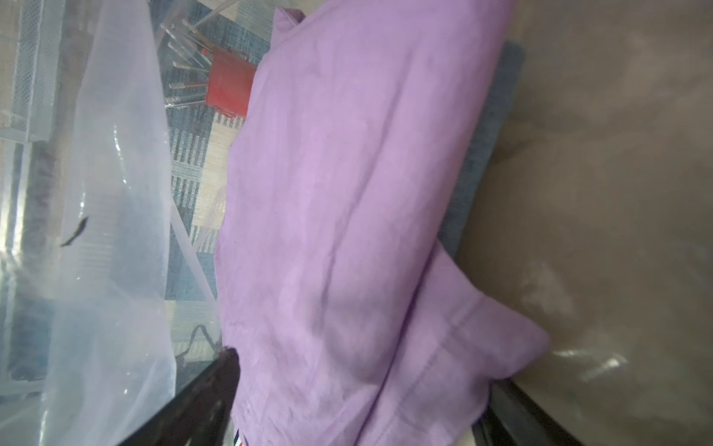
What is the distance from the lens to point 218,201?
672mm

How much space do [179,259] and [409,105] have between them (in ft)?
2.58

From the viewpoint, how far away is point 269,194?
164 millimetres

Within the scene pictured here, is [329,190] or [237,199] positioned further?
[237,199]

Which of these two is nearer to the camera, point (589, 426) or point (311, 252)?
point (589, 426)

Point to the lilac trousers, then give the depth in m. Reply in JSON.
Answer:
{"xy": [347, 193], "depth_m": 0.088}

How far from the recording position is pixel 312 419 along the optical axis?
0.12m

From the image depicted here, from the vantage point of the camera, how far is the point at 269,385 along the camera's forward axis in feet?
0.47

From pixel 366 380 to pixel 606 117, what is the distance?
116 mm

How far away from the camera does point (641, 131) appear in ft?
0.23

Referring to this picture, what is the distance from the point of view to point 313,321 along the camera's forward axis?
11.4cm

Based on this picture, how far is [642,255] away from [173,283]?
85.2 centimetres

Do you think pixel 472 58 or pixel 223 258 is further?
pixel 223 258

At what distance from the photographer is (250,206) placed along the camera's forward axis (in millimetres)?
202

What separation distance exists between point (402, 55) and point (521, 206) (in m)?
0.07

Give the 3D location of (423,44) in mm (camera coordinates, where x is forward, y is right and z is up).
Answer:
(62, 18, 41)

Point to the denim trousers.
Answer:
(498, 115)

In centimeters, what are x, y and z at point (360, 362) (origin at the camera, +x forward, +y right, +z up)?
(9.6, 0.3, -5.1)

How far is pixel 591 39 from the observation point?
0.271 feet
